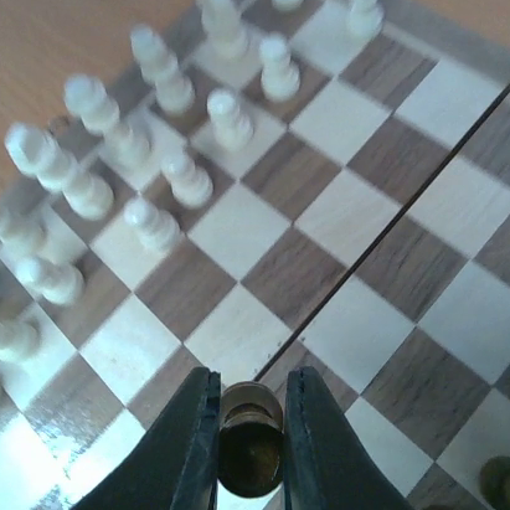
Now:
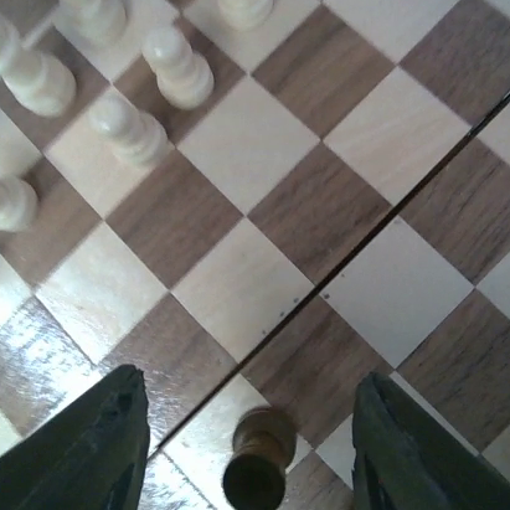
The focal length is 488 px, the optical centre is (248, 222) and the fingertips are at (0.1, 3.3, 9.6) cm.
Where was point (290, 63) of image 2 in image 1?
[268, 171]
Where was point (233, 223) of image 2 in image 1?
[230, 289]
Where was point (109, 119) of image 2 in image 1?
[138, 213]
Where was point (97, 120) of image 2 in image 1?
[129, 215]
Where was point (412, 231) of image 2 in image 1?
[364, 285]
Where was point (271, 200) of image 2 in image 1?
[257, 269]
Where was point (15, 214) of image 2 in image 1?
[67, 290]
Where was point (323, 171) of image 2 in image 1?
[295, 246]
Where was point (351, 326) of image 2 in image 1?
[323, 362]
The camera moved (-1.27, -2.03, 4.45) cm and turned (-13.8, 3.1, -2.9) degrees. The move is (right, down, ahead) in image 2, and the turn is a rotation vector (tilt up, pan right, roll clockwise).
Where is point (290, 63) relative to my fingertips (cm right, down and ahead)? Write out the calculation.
Same point in image 1: (268, 171)
Lens distortion: small
Without the rotation = (268, 171) rotated by (13.8, -3.1, 2.9) degrees = (248, 47)
Parallax in x = 248 − 290 = -42 px
Pixels from centre = 248 − 248 = 0 px
Depth = (focal length × move right − pixels from centre × move ahead) ÷ parallax = (488 × (-1.27) − 0 × 4.45) ÷ (-42) = (-619.76 − 0) ÷ (-42) = -619.76 ÷ (-42) = 14.8 cm
Right of the camera = (x − centre x) × depth ÷ focal length = (290 − 248) × 14.8 ÷ 488 = 1.3 cm
Down from the camera = (y − centre y) × depth ÷ focal length = (63 − 222) × 14.8 ÷ 488 = -4.8 cm
From the fingertips = (right, down, depth) − fingertips = (1.3, -4.8, 14.8) − (0.1, 3.3, 9.6) = (1.2, -8.1, 5.2) cm
Between the fingers? no
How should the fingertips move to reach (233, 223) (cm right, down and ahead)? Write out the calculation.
Same point in image 1: (230, 289)
Lens distortion: small
Without the rotation = (230, 289) rotated by (13.8, -3.1, 2.9) degrees = (203, 169)
Parallax in y = 169 − 223 = -54 px
Pixels from centre = 169 − 222 = -53 px
Depth = (focal length × move down − pixels from centre × move ahead) ÷ parallax = (488 × (-2.03) − (-53) × 4.45) ÷ (-54) = (-990.64 − (-235.85)) ÷ (-54) = -754.79 ÷ (-54) = 14.0 cm
Right of the camera = (x − centre x) × depth ÷ focal length = (233 − 248) × 14.0 ÷ 488 = -0.4 cm
Down from the camera = (y − centre y) × depth ÷ focal length = (223 − 222) × 14.0 ÷ 488 = 0.0 cm
From the fingertips = (right, down, depth) − fingertips = (-0.4, 0.0, 14.0) − (0.1, 3.3, 9.6) = (-0.5, -3.3, 4.4) cm
Between the fingers? no
